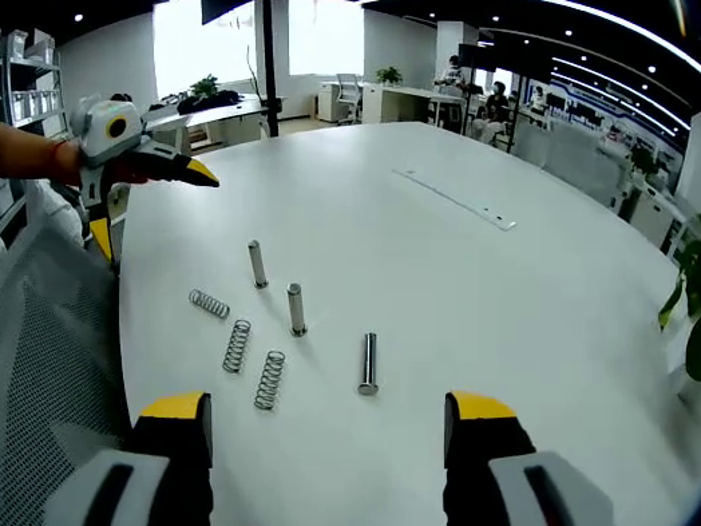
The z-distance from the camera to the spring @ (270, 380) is 21.9 cm.
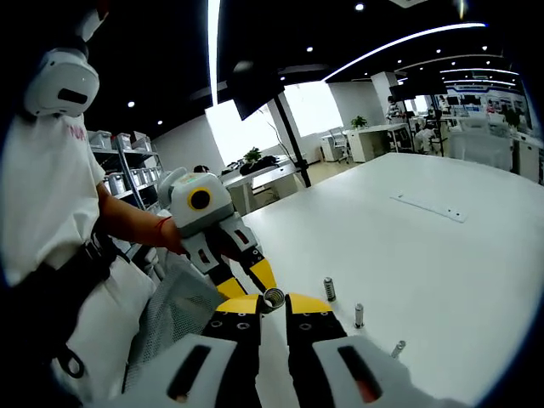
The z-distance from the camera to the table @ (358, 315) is 20.3 cm.
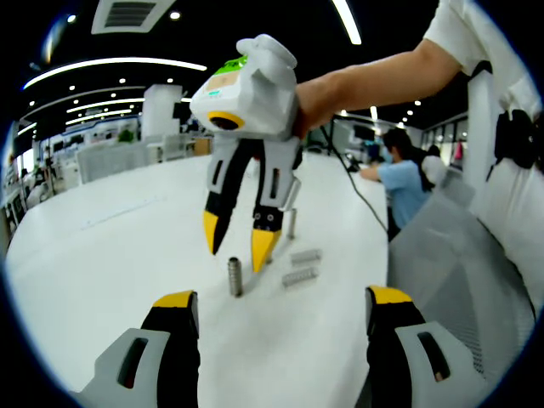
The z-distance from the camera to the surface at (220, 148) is 17.0 cm.
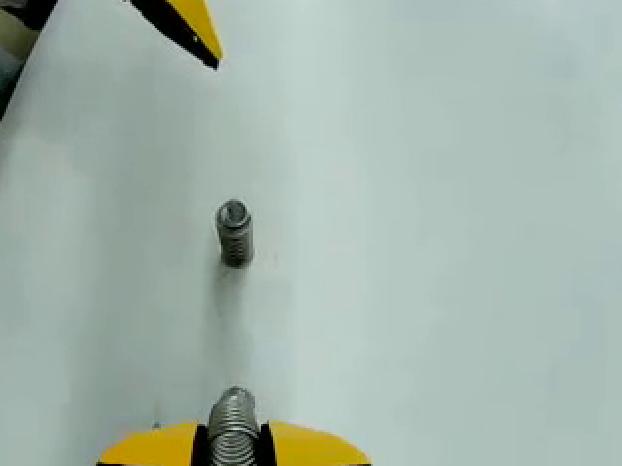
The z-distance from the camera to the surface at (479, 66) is 30.2 cm.
